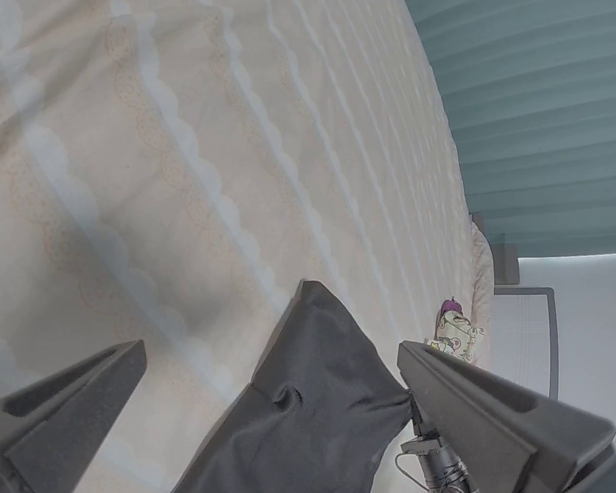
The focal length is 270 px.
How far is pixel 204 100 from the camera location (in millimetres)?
161

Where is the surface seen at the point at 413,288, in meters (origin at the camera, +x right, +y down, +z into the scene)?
(0.193, 0.078, 0.497)

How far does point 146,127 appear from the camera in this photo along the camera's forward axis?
0.427 feet

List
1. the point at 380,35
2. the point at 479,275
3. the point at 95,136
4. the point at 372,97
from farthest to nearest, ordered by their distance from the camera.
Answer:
the point at 479,275 > the point at 380,35 > the point at 372,97 > the point at 95,136

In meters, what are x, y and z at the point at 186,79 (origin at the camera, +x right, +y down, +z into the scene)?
(-0.078, -0.109, 0.148)

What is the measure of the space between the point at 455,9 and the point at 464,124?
60.1cm

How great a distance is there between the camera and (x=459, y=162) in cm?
148.8

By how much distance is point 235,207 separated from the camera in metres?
0.185

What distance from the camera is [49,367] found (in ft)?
0.296

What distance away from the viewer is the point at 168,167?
144mm

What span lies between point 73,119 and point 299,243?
0.189 m

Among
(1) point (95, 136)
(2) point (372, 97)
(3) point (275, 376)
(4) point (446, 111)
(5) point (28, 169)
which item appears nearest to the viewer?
(5) point (28, 169)

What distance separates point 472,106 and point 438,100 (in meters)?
0.528

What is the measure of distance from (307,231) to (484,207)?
5.857ft

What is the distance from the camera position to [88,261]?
0.357 ft

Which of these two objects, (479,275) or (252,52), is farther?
(479,275)

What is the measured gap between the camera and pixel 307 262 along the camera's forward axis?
0.249 meters

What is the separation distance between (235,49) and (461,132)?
157.6 cm

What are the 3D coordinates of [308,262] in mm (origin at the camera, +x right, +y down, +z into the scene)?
(0, 14, 249)

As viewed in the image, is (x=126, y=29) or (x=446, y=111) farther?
(x=446, y=111)

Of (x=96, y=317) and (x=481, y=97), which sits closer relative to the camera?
(x=96, y=317)

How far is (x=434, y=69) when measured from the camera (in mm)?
1210

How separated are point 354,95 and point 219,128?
24.5 cm
